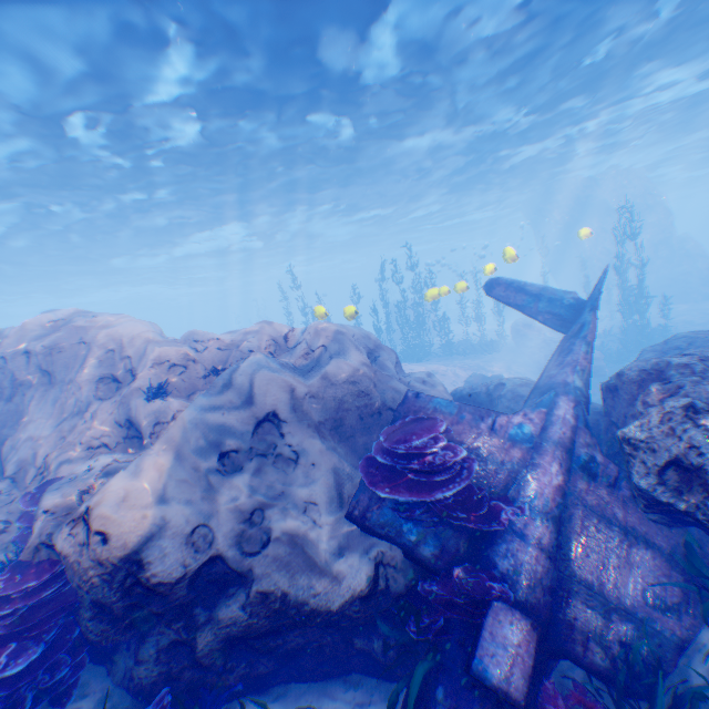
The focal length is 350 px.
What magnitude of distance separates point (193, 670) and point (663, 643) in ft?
20.0

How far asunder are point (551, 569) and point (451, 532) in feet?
4.34

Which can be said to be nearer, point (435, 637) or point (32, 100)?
point (435, 637)

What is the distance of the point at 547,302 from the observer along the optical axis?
9.31m

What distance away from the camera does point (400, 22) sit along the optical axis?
11.0 m

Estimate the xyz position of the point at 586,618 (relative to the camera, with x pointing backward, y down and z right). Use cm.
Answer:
(-455, 339, 298)

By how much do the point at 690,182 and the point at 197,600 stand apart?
2549 inches

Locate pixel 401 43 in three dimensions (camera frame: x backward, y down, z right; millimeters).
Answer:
(-11875, -10409, 1577)

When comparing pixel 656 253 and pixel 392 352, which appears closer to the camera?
pixel 392 352

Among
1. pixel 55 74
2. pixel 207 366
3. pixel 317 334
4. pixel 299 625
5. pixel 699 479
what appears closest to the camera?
pixel 699 479

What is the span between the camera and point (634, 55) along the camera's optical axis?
14961 millimetres

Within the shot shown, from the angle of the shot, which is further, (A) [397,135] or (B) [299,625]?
(A) [397,135]

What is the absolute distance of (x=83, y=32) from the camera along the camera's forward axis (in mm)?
9422

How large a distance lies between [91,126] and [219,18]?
7.22 m

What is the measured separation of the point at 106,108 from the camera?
40.9ft

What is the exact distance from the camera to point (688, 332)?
30.3ft

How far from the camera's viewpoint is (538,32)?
493 inches

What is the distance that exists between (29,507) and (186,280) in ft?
169

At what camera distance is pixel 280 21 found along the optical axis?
10.2m

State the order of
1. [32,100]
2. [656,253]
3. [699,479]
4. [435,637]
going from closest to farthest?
[699,479]
[435,637]
[32,100]
[656,253]

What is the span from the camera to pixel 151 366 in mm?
8195

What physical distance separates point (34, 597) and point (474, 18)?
17.4 metres

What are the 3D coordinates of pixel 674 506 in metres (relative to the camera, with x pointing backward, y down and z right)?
(-3.97, 1.71, 3.58)
